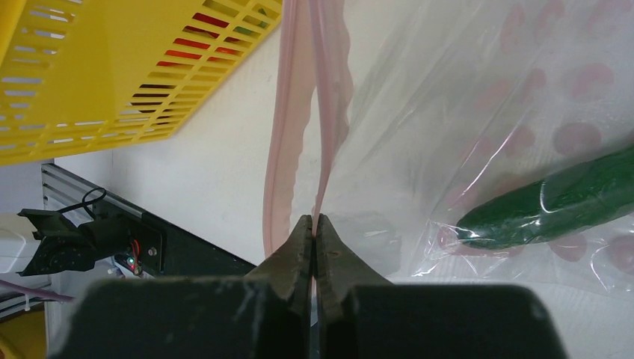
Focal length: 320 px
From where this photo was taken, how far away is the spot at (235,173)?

about 0.411 m

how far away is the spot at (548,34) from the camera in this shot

about 0.237 m

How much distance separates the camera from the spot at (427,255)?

about 0.304 m

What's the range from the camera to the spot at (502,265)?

about 0.271 m

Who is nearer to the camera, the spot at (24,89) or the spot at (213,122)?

the spot at (24,89)

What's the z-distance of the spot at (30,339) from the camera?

about 2.365 m

